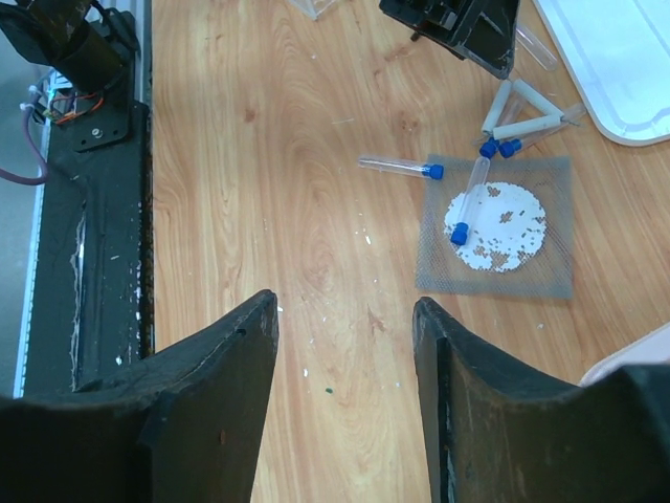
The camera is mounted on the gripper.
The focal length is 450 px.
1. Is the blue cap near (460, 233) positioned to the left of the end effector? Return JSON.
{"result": false}
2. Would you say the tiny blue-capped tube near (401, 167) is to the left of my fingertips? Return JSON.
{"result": false}
